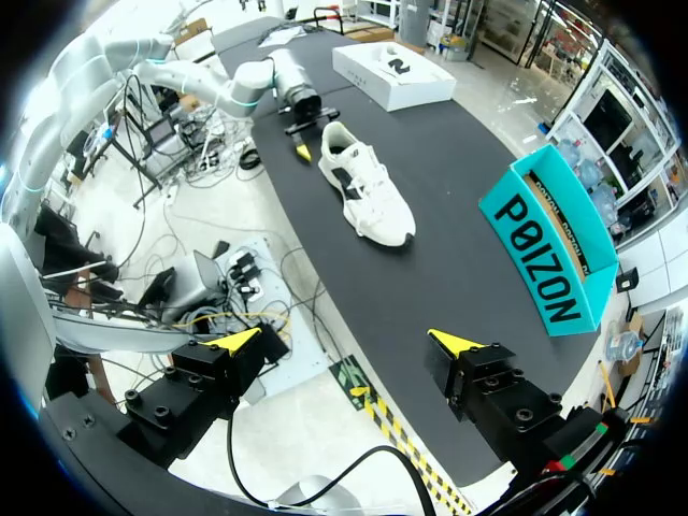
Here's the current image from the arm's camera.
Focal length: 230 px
- I'm curious, is the shoe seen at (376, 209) wider than 6.6 centimetres?
- Yes
- What depth direction, closer to the camera or farther from it, takes the shoe to the shoebox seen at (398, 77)?
- Farther
- Measured from the shoe, is the shoebox up or down in the camera frame?
- Up
